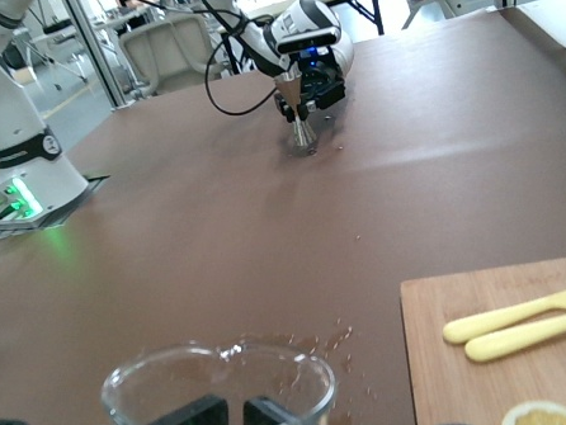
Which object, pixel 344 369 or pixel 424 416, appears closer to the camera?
pixel 424 416

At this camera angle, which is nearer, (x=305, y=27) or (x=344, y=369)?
(x=344, y=369)

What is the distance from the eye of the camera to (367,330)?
468 millimetres

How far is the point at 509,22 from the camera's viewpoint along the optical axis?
1.158 meters

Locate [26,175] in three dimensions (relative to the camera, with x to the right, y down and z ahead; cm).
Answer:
(-48.4, -6.9, 91.5)

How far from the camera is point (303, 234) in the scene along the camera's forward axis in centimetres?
64.4

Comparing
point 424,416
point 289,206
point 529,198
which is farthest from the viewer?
point 289,206

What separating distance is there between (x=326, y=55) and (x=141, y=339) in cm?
59.6

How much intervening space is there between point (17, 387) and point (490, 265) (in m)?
0.532

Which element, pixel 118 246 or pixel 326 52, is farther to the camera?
pixel 326 52

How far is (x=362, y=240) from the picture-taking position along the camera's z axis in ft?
1.954

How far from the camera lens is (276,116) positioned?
3.513 feet

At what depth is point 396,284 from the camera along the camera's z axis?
0.510 metres

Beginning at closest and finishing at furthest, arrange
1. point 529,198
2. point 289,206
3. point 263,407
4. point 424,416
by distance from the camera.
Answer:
1. point 263,407
2. point 424,416
3. point 529,198
4. point 289,206

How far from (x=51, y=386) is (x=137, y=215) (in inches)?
14.42

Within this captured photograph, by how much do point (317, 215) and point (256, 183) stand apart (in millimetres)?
172

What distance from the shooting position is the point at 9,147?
2.920ft

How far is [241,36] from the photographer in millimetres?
904

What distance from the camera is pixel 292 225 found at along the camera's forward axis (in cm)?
67.0

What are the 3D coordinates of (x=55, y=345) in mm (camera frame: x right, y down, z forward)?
(-279, 163, 591)

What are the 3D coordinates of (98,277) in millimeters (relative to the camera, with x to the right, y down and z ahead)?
(-266, 93, 699)

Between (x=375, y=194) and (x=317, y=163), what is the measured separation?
0.535ft

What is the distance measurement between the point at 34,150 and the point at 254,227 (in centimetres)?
49.8
